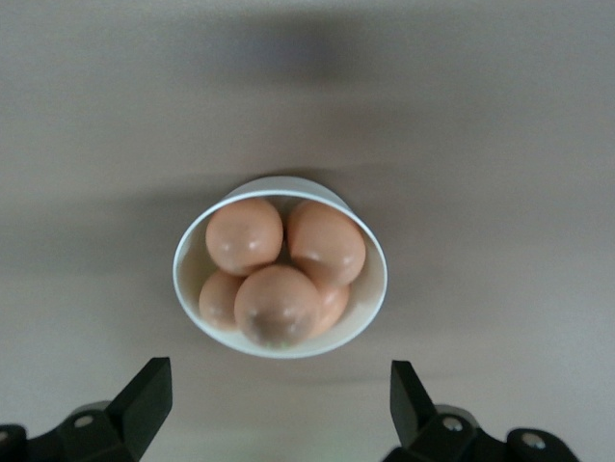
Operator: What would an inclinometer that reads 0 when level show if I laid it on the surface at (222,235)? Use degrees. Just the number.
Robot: 31
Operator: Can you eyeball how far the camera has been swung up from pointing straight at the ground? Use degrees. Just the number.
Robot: 32
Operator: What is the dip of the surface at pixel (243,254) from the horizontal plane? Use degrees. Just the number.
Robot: 14
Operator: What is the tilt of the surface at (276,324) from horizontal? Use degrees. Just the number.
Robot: 13
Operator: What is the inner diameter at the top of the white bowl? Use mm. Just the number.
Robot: 114
